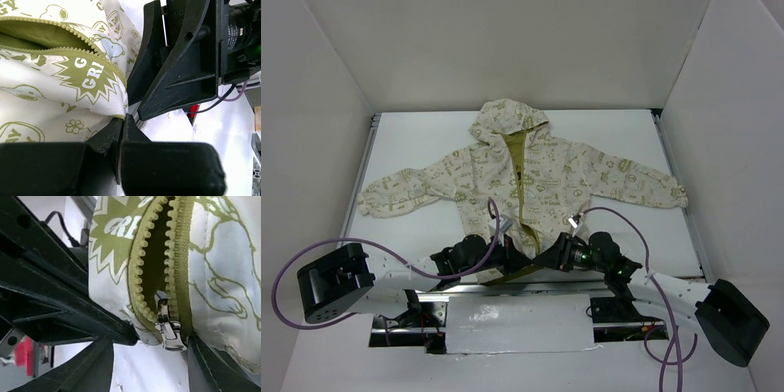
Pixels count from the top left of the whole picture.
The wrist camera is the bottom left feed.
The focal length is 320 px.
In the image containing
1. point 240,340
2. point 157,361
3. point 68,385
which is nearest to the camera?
point 68,385

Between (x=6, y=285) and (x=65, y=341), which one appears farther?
(x=65, y=341)

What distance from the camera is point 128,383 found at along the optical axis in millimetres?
401

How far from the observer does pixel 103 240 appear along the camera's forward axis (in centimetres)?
14.2

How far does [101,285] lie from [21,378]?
1.432 m

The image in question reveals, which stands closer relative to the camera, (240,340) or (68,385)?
(68,385)

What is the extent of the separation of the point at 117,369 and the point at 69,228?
0.389 metres

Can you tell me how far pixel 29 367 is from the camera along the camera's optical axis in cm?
138.3

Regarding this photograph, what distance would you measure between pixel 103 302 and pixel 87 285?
0.015 m

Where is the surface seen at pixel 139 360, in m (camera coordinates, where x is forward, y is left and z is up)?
(0.366, -0.011, -0.077)

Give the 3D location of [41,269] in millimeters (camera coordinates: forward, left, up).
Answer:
(168, 45, 12)

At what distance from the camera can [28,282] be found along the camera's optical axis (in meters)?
0.164

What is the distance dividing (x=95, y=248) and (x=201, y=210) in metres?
0.059

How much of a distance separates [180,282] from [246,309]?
2.8 centimetres

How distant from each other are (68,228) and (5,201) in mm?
567

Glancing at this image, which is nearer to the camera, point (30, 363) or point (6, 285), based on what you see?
point (6, 285)

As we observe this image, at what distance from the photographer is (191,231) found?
0.110m

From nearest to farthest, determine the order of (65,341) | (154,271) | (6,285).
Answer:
(154,271), (6,285), (65,341)

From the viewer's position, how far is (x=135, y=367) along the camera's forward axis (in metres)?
0.378

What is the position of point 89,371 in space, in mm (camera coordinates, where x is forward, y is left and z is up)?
(104, 13, -25)

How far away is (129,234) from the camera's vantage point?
5.08 inches

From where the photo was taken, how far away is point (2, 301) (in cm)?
18.8

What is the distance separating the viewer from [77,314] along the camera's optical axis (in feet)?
0.538
